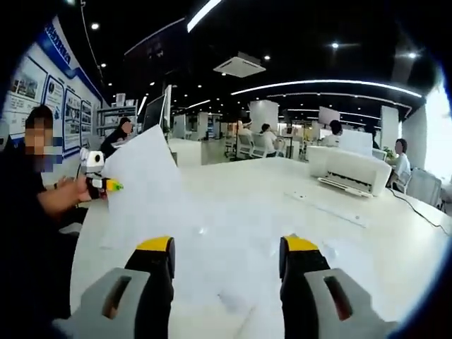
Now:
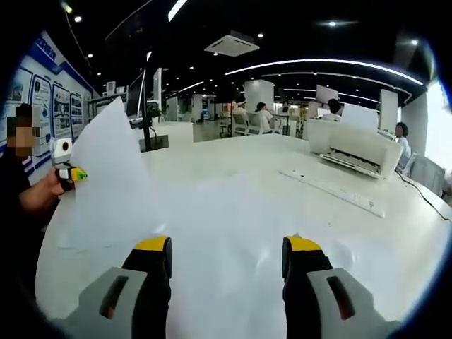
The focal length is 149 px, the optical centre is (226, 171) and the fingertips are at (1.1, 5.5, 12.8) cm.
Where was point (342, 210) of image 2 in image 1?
[336, 224]
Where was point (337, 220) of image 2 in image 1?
[332, 232]
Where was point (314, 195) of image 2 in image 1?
[311, 213]
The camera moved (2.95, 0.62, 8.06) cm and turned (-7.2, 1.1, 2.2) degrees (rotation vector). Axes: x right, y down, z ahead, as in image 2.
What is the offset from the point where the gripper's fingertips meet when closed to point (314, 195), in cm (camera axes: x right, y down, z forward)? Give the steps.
Same point in image 1: (311, 213)
Lens distortion: too large to triangulate
Depth by eye ~ 25.8 cm
Right of the camera ~ 17.6 cm
Down from the camera ~ 4.7 cm
From the fingertips = (right, down, depth) - fingertips = (17.6, 4.7, 25.8) - (1.1, 5.5, 12.8) = (16.5, -0.8, 13.0) cm
Would closing now pinch that exact spot? no
